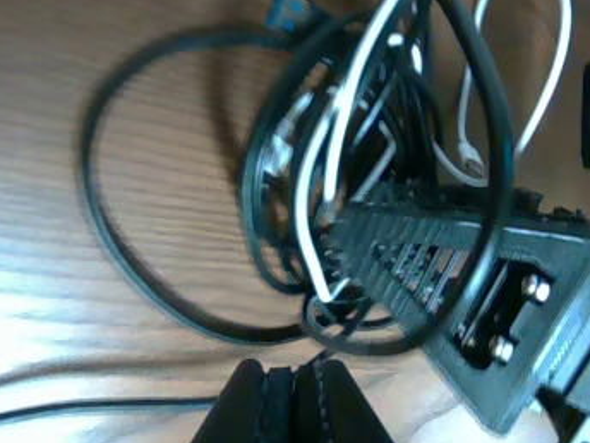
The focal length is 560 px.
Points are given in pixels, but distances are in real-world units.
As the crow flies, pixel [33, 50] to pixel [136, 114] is 37 mm.
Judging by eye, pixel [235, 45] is 201 mm from the camera.
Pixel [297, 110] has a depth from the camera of 208 mm.
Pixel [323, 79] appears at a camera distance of 204 mm.
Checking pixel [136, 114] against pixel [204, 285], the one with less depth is pixel [136, 114].
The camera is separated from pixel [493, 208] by 161 mm.
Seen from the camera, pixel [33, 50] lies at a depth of 166 mm.
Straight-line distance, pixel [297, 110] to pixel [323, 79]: 15 mm.
